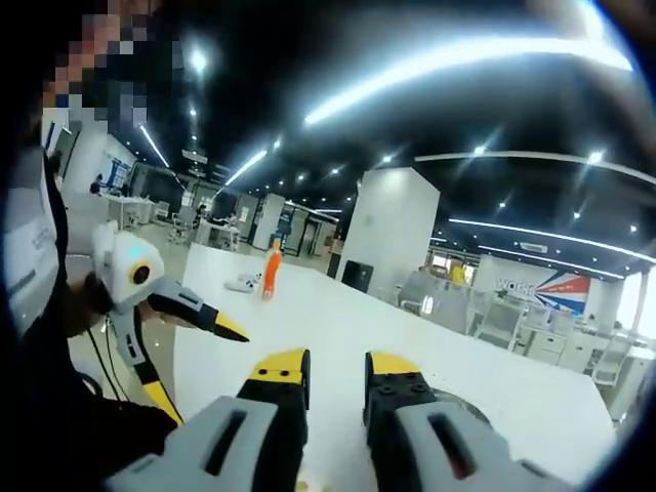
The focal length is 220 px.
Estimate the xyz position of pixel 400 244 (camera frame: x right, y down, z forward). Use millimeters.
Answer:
(942, -44, 3198)

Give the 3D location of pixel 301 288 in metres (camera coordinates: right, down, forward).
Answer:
(-0.204, 0.231, 1.190)

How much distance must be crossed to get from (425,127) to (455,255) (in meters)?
4.611

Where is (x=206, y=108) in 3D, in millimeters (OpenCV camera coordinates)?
(-2433, -2574, 2817)

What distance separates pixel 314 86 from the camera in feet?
7.177

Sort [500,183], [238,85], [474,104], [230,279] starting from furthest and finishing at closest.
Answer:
1. [500,183]
2. [238,85]
3. [474,104]
4. [230,279]

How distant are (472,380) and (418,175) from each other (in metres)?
3.372

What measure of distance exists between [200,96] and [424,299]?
4.662 m

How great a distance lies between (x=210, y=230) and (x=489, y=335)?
644.7 cm

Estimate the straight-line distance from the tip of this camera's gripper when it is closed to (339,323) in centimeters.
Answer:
69.2

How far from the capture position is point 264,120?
313.0cm

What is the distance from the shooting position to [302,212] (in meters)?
5.606

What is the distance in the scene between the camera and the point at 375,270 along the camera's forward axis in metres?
3.190

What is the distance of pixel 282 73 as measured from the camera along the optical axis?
6.574 ft

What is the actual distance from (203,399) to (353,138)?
11.756 feet

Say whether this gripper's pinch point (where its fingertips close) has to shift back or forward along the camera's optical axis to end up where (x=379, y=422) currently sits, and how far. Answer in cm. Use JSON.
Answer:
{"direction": "back", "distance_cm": 7.4}

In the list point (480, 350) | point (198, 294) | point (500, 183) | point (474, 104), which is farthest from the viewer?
point (500, 183)

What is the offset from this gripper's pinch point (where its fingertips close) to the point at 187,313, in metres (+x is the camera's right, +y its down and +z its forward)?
(-0.190, 0.023, 0.074)

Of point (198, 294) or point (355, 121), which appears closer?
point (198, 294)

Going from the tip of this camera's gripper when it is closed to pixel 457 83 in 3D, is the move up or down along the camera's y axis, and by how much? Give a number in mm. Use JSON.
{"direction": "up", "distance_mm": 1744}

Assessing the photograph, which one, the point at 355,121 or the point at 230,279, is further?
the point at 355,121

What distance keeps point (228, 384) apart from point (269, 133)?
165.54 inches

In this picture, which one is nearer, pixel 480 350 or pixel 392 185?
pixel 480 350

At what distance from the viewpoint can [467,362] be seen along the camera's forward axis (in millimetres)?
585

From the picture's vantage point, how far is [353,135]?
3.099m

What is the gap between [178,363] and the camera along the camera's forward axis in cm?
27.1

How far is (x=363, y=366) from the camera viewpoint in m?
0.491
